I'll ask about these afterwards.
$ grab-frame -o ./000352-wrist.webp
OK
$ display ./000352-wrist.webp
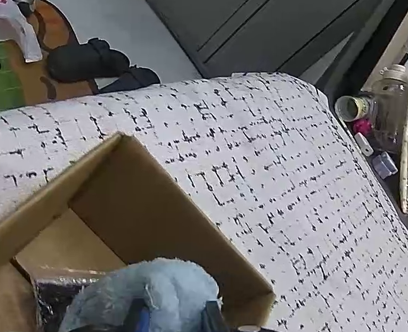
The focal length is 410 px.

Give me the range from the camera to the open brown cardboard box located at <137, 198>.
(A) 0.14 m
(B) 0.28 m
(B) 0.28 m
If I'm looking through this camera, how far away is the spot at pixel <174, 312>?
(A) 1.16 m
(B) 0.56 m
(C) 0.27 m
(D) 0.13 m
(D) 0.13 m
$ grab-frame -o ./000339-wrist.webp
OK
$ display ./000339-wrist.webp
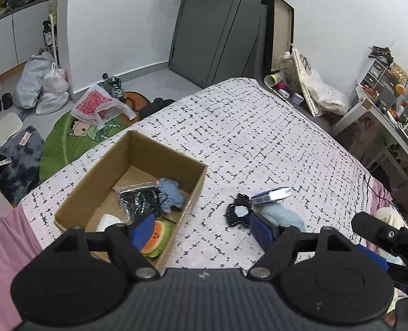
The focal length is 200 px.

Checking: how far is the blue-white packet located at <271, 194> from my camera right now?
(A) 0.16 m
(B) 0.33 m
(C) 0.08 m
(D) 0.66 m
(B) 0.33 m
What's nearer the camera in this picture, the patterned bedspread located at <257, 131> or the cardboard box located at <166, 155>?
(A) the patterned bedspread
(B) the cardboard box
(B) the cardboard box
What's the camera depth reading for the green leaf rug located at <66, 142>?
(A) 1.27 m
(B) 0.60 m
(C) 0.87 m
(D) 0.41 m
(C) 0.87 m
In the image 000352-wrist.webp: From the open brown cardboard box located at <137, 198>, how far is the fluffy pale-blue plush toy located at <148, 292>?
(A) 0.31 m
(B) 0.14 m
(B) 0.14 m
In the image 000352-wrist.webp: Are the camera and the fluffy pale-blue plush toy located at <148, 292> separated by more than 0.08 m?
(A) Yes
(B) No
(A) Yes
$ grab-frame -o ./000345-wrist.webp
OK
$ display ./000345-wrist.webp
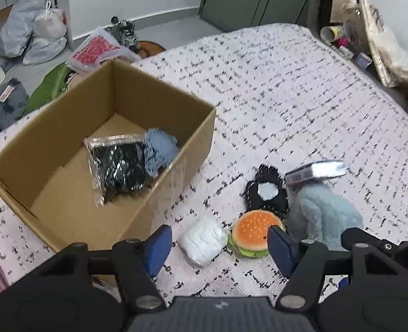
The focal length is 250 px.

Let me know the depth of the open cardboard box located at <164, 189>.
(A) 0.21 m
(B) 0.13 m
(A) 0.21 m
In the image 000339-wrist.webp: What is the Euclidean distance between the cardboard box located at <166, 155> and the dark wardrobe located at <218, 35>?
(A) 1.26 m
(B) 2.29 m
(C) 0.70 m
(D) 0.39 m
(A) 1.26 m
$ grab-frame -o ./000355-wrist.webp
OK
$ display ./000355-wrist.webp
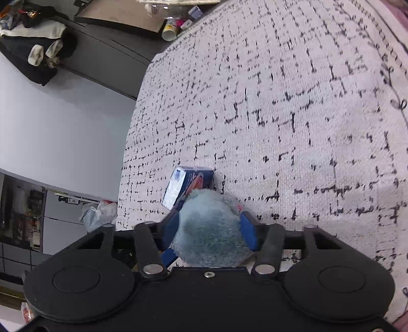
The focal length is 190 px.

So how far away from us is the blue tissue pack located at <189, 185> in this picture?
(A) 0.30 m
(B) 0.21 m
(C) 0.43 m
(B) 0.21 m
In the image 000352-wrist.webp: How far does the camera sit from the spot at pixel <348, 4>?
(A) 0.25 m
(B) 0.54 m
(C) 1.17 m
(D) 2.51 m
(C) 1.17 m
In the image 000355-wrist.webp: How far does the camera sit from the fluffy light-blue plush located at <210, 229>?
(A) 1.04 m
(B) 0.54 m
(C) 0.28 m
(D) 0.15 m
(D) 0.15 m
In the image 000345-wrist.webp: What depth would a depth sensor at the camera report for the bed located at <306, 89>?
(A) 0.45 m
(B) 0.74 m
(A) 0.45 m
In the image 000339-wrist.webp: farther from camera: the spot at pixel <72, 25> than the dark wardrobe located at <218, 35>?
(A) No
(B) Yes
(A) No
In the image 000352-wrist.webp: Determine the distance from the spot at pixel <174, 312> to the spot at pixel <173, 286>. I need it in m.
0.01 m
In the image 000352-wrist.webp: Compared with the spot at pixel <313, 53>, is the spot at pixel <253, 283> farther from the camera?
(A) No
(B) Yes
(A) No
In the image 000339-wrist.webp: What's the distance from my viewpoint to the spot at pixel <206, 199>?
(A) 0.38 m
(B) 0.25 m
(A) 0.38 m
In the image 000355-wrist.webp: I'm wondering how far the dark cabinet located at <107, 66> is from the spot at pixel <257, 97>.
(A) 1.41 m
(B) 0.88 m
(A) 1.41 m
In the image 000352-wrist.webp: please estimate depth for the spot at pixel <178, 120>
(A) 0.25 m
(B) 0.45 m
(B) 0.45 m
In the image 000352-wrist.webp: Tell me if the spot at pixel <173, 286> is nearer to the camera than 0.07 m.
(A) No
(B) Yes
(A) No
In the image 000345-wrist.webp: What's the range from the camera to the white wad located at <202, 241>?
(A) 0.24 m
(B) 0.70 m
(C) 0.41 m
(A) 0.24 m
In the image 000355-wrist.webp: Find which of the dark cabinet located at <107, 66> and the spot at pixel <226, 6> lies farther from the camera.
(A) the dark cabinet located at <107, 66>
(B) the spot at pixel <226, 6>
(A) the dark cabinet located at <107, 66>
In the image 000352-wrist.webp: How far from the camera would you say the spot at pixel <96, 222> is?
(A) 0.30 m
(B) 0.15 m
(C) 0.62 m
(A) 0.30 m
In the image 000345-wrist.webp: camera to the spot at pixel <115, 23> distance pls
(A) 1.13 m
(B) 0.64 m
(A) 1.13 m
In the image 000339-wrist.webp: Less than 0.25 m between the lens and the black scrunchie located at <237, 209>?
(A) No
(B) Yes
(A) No
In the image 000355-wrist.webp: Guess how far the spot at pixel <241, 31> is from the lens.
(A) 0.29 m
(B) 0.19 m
(A) 0.29 m
